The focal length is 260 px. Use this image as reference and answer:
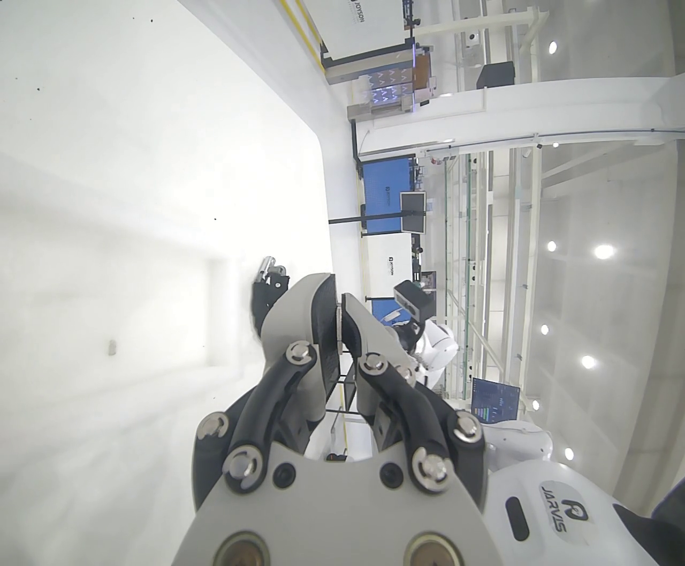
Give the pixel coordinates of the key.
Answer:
(340, 328)

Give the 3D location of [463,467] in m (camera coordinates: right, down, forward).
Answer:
(0.032, 0.044, 0.063)

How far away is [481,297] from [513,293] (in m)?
0.657

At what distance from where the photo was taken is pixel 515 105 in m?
3.261

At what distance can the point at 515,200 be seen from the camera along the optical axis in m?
4.452

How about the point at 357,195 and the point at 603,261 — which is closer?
the point at 603,261

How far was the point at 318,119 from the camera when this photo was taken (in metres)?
2.974

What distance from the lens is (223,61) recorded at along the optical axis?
1.117 feet

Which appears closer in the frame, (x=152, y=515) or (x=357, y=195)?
(x=152, y=515)

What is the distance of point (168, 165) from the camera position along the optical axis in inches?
10.30

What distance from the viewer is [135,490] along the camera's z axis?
0.214 metres

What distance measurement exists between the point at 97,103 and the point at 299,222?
1.382 ft

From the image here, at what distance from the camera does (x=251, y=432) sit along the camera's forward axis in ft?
0.222

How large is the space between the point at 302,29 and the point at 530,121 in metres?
3.069

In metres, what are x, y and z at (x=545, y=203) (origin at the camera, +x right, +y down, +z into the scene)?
(3.644, -1.575, 4.296)

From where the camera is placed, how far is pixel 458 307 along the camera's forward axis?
5586 mm

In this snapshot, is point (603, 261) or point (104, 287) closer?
point (104, 287)

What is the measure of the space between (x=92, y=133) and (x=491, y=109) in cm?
465.9
